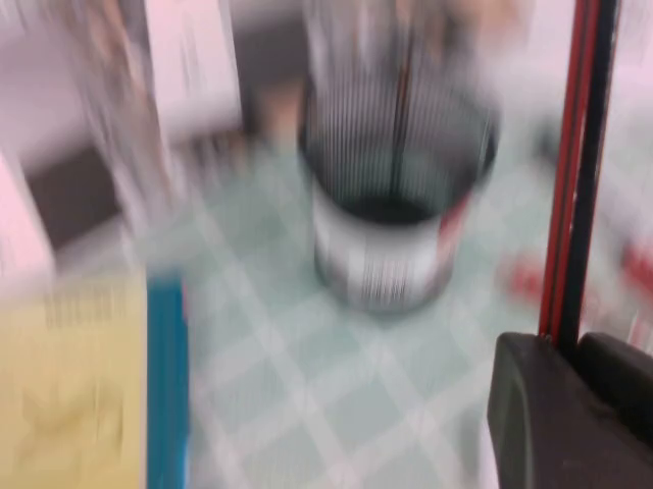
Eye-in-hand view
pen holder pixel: (393, 234)
